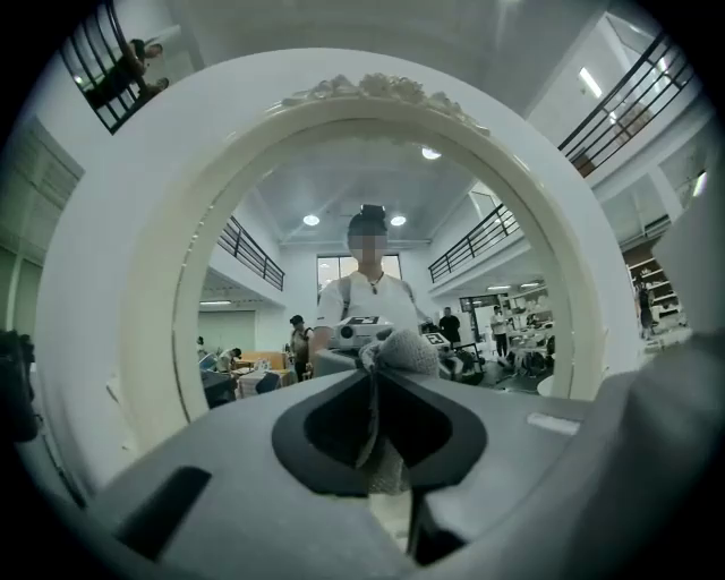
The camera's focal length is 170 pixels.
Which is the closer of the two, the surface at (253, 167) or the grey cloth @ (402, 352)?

the grey cloth @ (402, 352)

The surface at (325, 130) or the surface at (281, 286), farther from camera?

the surface at (281, 286)

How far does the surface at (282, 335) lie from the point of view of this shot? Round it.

5.3 m

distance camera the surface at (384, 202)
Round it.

4.6 m

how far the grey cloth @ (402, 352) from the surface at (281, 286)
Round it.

6.3 m

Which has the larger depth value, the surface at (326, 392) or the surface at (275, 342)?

the surface at (275, 342)

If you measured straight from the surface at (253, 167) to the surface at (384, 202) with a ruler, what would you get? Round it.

5.1 m

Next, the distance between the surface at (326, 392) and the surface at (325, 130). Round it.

0.3 m

